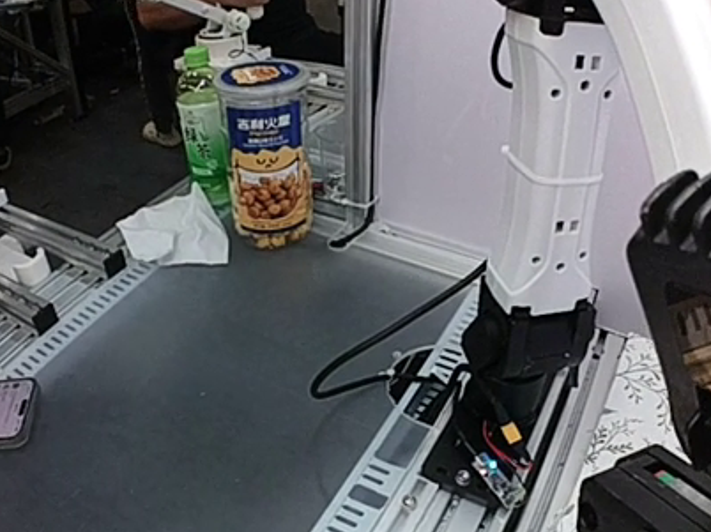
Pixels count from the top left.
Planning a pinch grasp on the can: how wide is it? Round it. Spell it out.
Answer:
eight centimetres
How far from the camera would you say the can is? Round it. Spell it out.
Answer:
fifty-seven centimetres
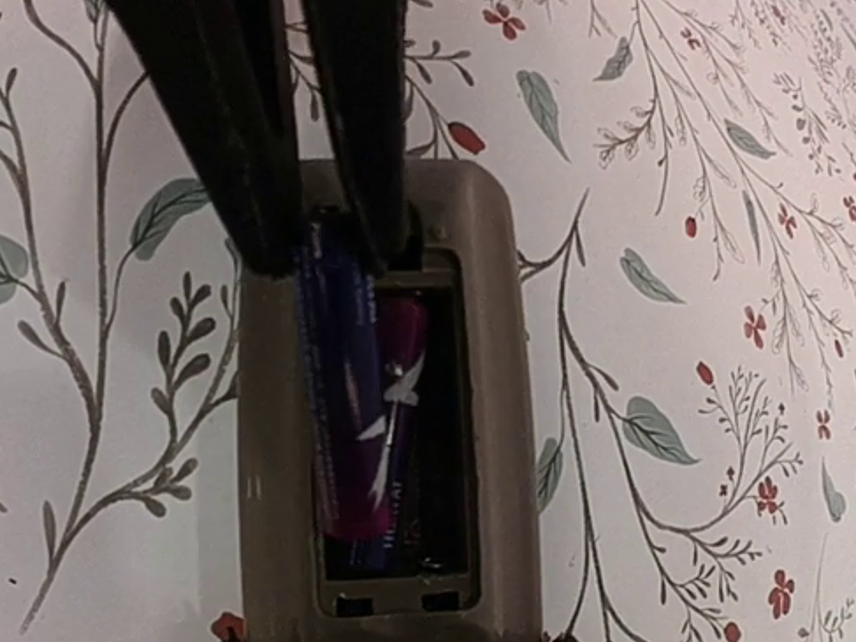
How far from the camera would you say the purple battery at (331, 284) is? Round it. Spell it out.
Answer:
seven centimetres
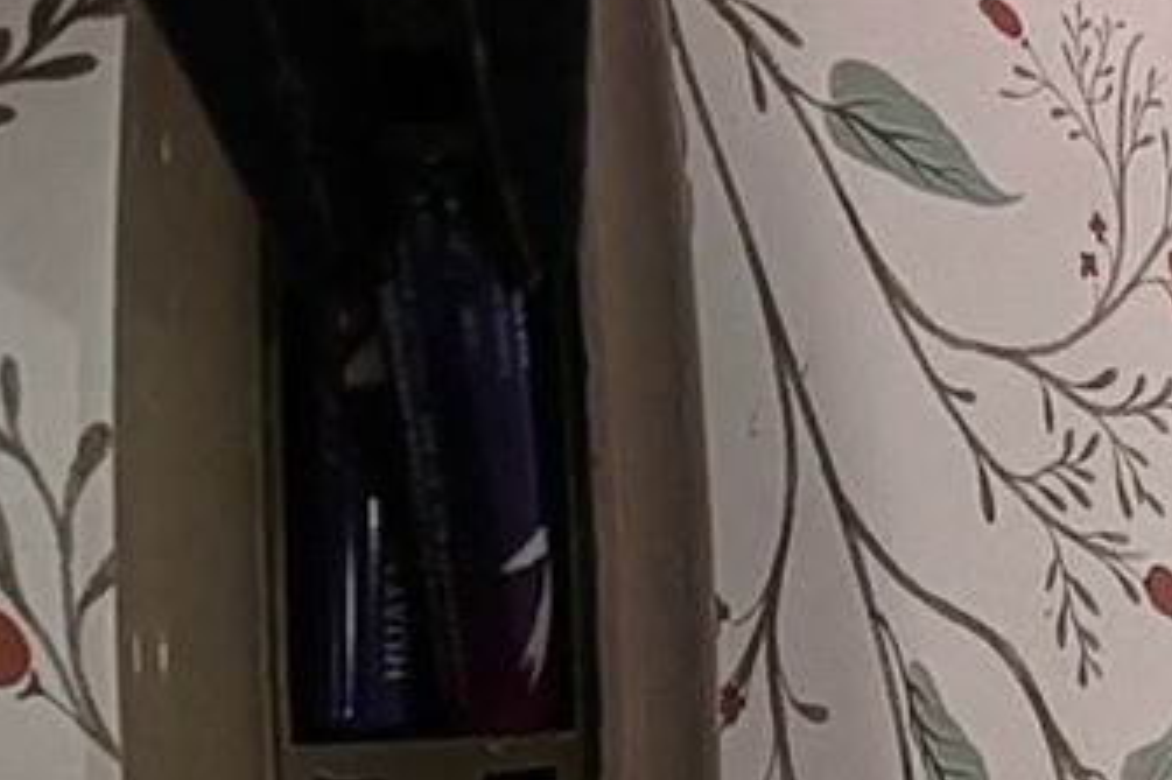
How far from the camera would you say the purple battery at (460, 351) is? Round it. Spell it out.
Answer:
eight centimetres
